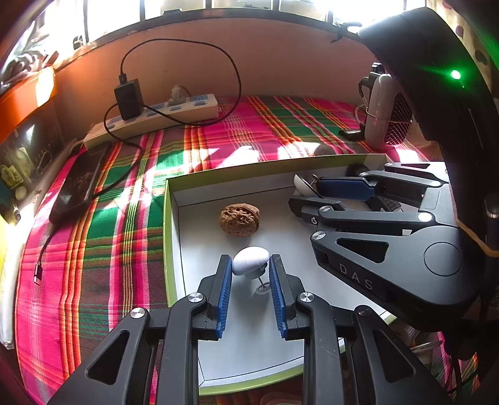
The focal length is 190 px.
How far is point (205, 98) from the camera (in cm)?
29.3
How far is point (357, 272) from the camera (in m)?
0.06
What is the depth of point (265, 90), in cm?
37.9
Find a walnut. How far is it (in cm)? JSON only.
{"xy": [239, 220], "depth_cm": 13.2}
